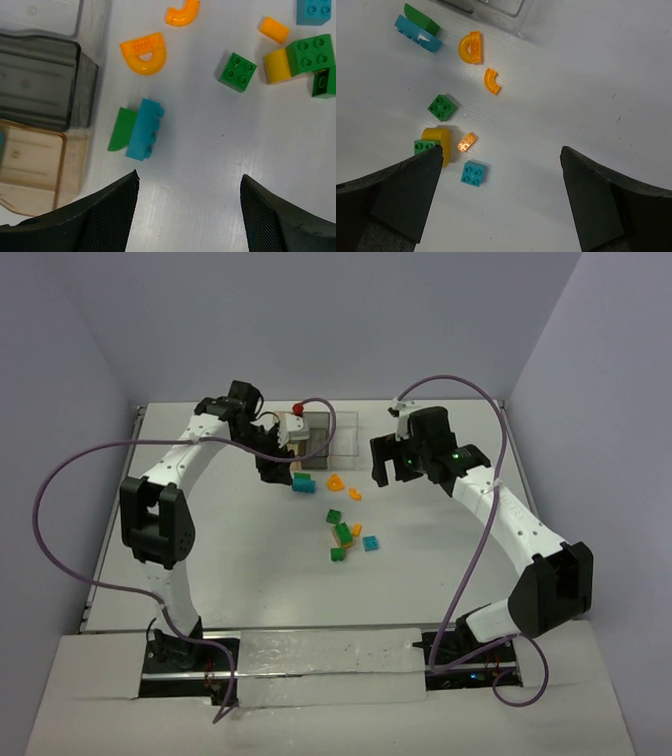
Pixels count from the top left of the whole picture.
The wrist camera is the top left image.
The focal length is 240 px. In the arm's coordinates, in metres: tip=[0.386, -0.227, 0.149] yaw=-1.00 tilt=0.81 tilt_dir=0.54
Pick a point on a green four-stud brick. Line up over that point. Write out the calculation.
Green four-stud brick: at (237, 71)
Going straight down, the gripper lands at: (189, 156)
Gap right in the image ≈ 0.052 m
Gap up in the image ≈ 0.096 m
Image right, in the arm's axes = (cos(yaw), sin(yaw)) = (cos(-1.00), sin(-1.00)) = (0.540, -0.841)
Image up, in the arm's axes = (-sin(yaw), cos(yaw)) = (0.841, 0.540)
Move = gap right · image right + gap up · image up = 0.052 · (0.540, -0.841) + 0.096 · (0.841, 0.540) = (0.109, 0.008) m
Goal = tip + move = (0.386, -0.227) + (0.109, 0.008) = (0.495, -0.219) m
Length of the move = √(0.109² + 0.008²) = 0.109 m
Lined up already (within 0.02 m)? 0.109 ≥ 0.02, so no
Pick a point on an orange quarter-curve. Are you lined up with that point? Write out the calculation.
Orange quarter-curve: at (182, 12)
Going straight down, the gripper lands at: (189, 156)
Gap right in the image ≈ -0.009 m
Gap up in the image ≈ 0.162 m
Image right, in the arm's axes = (cos(yaw), sin(yaw)) = (cos(-1.00), sin(-1.00)) = (0.540, -0.841)
Image up, in the arm's axes = (-sin(yaw), cos(yaw)) = (0.841, 0.540)
Move = gap right · image right + gap up · image up = -0.009 · (0.540, -0.841) + 0.162 · (0.841, 0.540) = (0.131, 0.095) m
Goal = tip + move = (0.386, -0.227) + (0.131, 0.095) = (0.517, -0.132) m
Length of the move = √(0.131² + 0.095²) = 0.162 m
Lined up (within 0.02 m)? 0.162 ≥ 0.02, so no
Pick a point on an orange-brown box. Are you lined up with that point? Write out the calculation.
Orange-brown box: at (34, 168)
Going straight down, the gripper lands at: (189, 156)
Gap right in the image ≈ -0.178 m
Gap up in the image ≈ -0.012 m
Image right, in the arm's axes = (cos(yaw), sin(yaw)) = (cos(-1.00), sin(-1.00)) = (0.540, -0.841)
Image up, in the arm's axes = (-sin(yaw), cos(yaw)) = (0.841, 0.540)
Move = gap right · image right + gap up · image up = -0.178 · (0.540, -0.841) + (-0.012) · (0.841, 0.540) = (-0.106, 0.143) m
Goal = tip + move = (0.386, -0.227) + (-0.106, 0.143) = (0.280, -0.084) m
Length of the move = √((-0.106)² + 0.143²) = 0.178 m
Lined up (within 0.02 m)? 0.178 ≥ 0.02, so no
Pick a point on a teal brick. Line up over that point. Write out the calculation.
Teal brick: at (144, 128)
Going straight down, the gripper lands at: (189, 156)
Gap right in the image ≈ -0.047 m
Gap up in the image ≈ 0.032 m
Image right, in the arm's axes = (cos(yaw), sin(yaw)) = (cos(-1.00), sin(-1.00)) = (0.540, -0.841)
Image up, in the arm's axes = (-sin(yaw), cos(yaw)) = (0.841, 0.540)
Move = gap right · image right + gap up · image up = -0.047 · (0.540, -0.841) + 0.032 · (0.841, 0.540) = (0.002, 0.057) m
Goal = tip + move = (0.386, -0.227) + (0.002, 0.057) = (0.388, -0.170) m
Length of the move = √(0.002² + 0.057²) = 0.057 m
Lined up already (within 0.02 m)? 0.057 ≥ 0.02, so no
